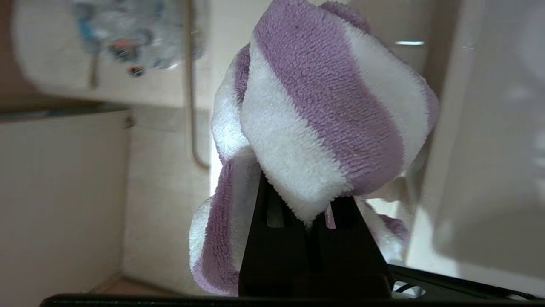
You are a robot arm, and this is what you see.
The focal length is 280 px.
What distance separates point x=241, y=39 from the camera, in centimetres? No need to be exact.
29

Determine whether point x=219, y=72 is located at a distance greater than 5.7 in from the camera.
yes

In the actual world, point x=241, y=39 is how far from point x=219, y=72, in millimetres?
42

